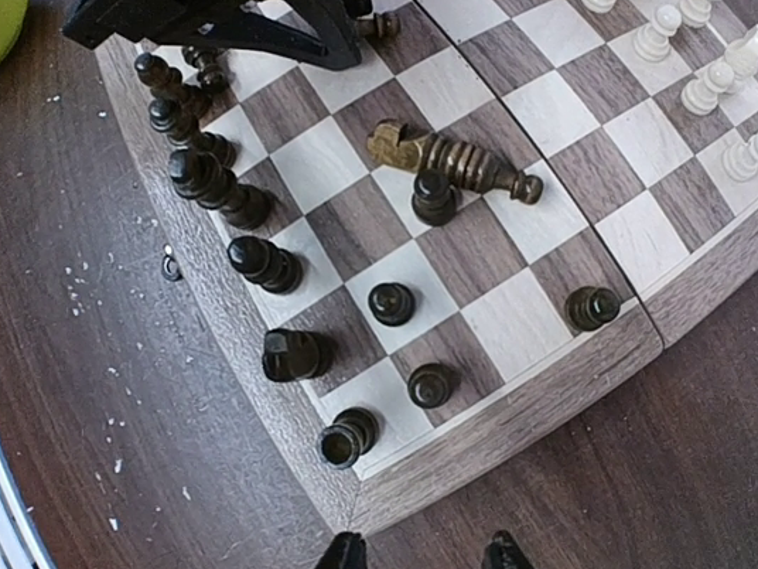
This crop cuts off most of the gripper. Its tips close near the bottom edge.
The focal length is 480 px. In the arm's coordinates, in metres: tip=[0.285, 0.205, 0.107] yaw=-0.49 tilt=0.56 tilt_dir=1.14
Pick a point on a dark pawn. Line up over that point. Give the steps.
Dark pawn: pixel (593, 306)
Going straight down, the gripper lands at: (430, 477)
Gap right in the picture ≈ 0.052 m
Gap up in the picture ≈ 0.056 m
Picture right, in the arm's axes = (cos(yaw), sin(yaw)) = (cos(-0.49), sin(-0.49)) = (0.882, -0.471)
Picture up, in the arm's axes = (-sin(yaw), cos(yaw)) = (0.471, 0.882)
Move = gap right · picture right + gap up · picture up = 0.052 · (0.882, -0.471) + 0.056 · (0.471, 0.882) = (0.072, 0.025) m
Goal = tip + move = (0.285, 0.205) + (0.072, 0.025) = (0.357, 0.230) m
Length of the move = √(0.072² + 0.025²) = 0.076 m
Already lined up (within 0.02 m)? 0.076 ≥ 0.02, so no
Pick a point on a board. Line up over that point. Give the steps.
Board: pixel (498, 64)
Going straight down, the gripper lands at: (430, 477)
Gap right in the picture ≈ 0.032 m
Gap up in the picture ≈ 0.157 m
Picture right, in the arm's axes = (cos(yaw), sin(yaw)) = (cos(-0.49), sin(-0.49)) = (0.882, -0.471)
Picture up, in the arm's axes = (-sin(yaw), cos(yaw)) = (0.471, 0.882)
Move = gap right · picture right + gap up · picture up = 0.032 · (0.882, -0.471) + 0.157 · (0.471, 0.882) = (0.102, 0.123) m
Goal = tip + move = (0.285, 0.205) + (0.102, 0.123) = (0.387, 0.328) m
Length of the move = √(0.102² + 0.123²) = 0.160 m
Already lined up (within 0.02 m)? 0.160 ≥ 0.02, so no
